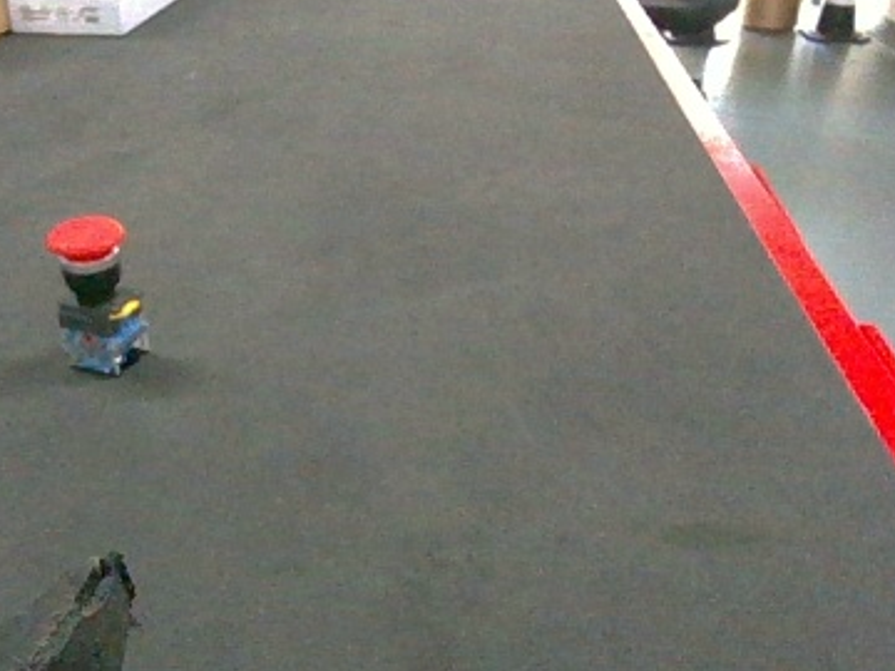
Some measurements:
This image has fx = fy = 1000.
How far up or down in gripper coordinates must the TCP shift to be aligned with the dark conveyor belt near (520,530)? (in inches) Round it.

down by 8in

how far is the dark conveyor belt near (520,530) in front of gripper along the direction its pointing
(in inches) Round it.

10in

